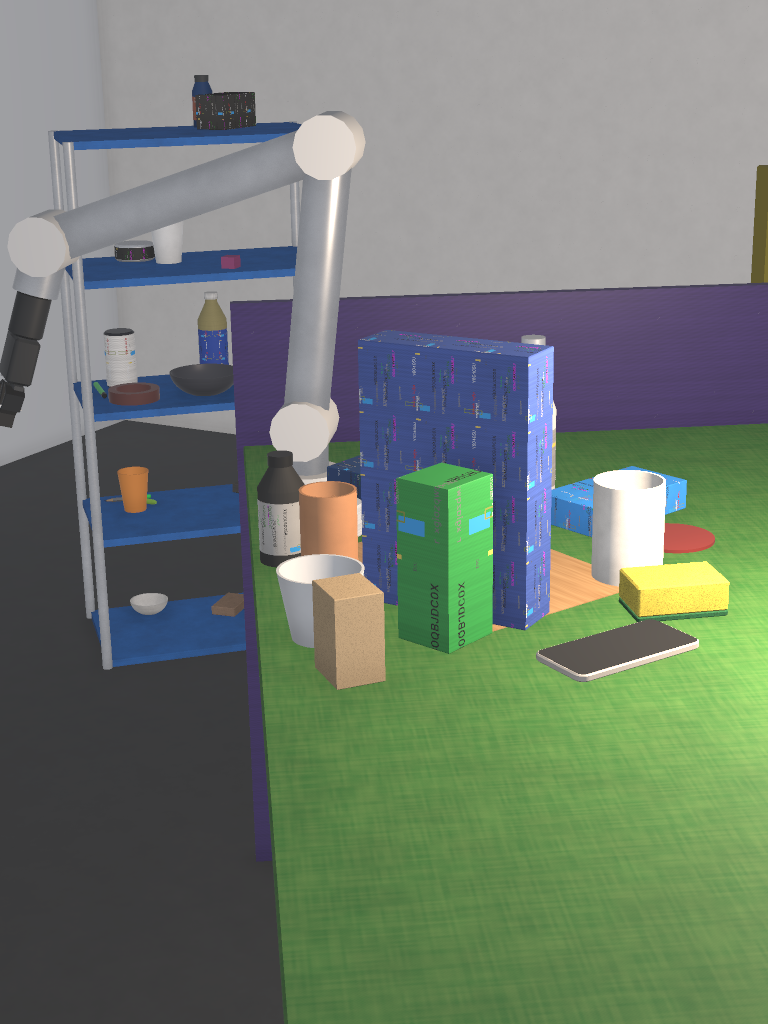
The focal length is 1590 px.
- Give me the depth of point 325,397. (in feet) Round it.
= 7
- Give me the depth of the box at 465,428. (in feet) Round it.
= 5
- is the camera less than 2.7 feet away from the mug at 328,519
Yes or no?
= no
